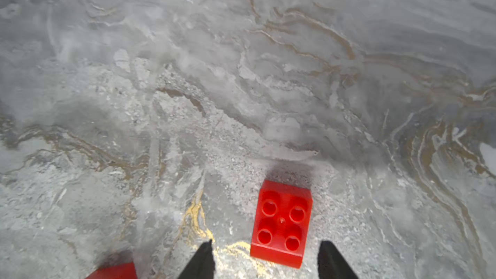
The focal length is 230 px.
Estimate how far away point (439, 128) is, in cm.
14.7
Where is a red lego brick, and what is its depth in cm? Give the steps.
Location: (284, 202)
Edge pixels: (255, 219), (308, 228)
Size in the image = √((308 − 255)² + (228 − 219)²) = 54 px
Real size ≈ 3.2 cm
Distance = focal length × real size ÷ size in the image = 230 × 3.2 ÷ 54 = 13.6 cm
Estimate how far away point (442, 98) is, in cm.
14.7
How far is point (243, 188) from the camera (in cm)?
16.1
